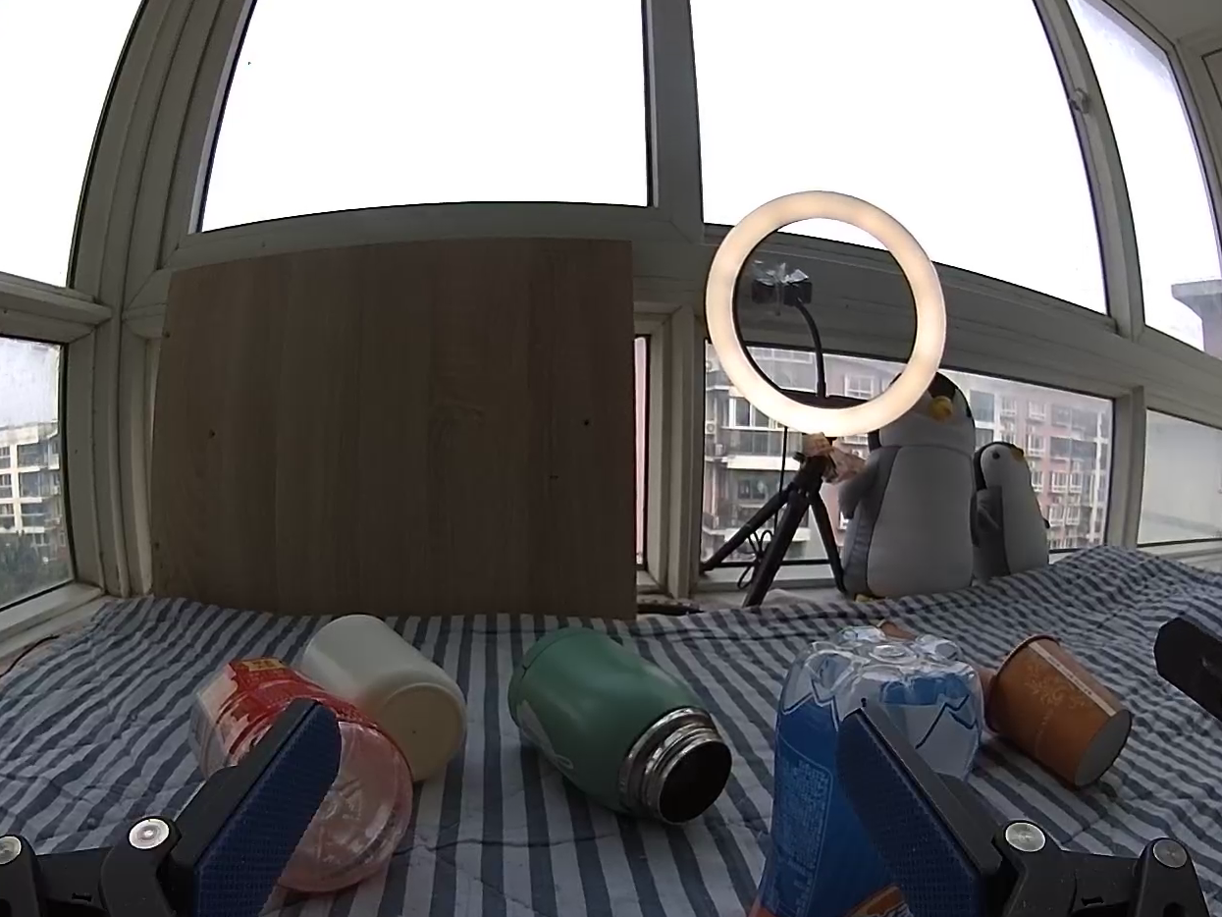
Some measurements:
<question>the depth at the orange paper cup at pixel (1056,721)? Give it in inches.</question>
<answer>9.8 in.</answer>
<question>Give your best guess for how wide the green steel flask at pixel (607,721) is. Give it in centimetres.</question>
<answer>7.3 cm.</answer>
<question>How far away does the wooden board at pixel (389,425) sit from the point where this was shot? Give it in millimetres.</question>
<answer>579 mm.</answer>
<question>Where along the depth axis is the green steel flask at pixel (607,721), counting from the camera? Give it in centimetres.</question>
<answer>27.1 cm.</answer>
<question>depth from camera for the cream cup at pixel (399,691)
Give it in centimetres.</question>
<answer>28.3 cm.</answer>
